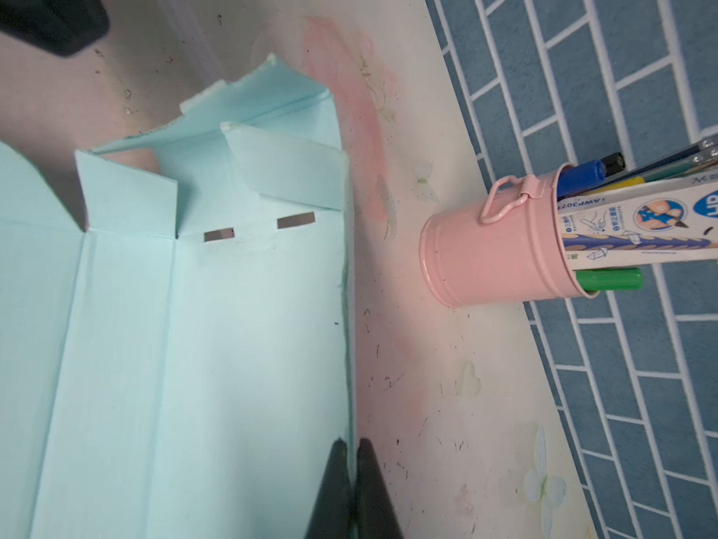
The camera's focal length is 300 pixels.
Prompt: How far away from the viewer does the pink pen cup at pixel column 483, row 256 sit? (Unit: cm)
Response: 25.0

Prompt: Which is nearer to the camera, would you say: pixel column 23, row 261 or pixel column 381, row 167?
Response: pixel column 23, row 261

Prompt: Nearer to camera: pixel column 88, row 286, or pixel column 654, row 435?
Response: pixel column 88, row 286

Prompt: If you stretched a string from the pink pen cup at pixel column 483, row 256 straight to pixel column 341, row 515, how long would it be? (Unit: cm)
Response: 22.2

Prompt: distance camera pixel column 628, row 515
(Unit: cm)
Response: 42.2

Prompt: Depth reading at pixel column 631, row 503? (Unit: cm)
Response: 41.4

